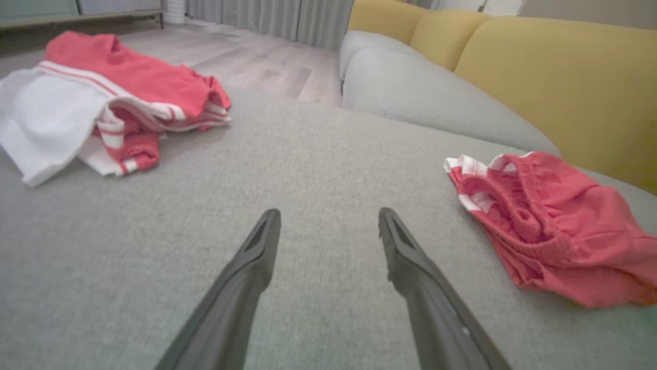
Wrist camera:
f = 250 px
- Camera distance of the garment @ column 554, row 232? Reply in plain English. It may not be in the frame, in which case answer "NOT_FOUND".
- About 16.6 cm from the camera.
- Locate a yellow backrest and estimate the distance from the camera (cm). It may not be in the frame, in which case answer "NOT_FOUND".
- column 554, row 77, 77.9 cm
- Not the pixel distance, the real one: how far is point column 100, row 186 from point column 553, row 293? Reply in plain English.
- It comes to 33.9 cm.
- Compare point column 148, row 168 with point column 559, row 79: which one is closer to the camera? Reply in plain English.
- It looks like point column 148, row 168 is nearer.
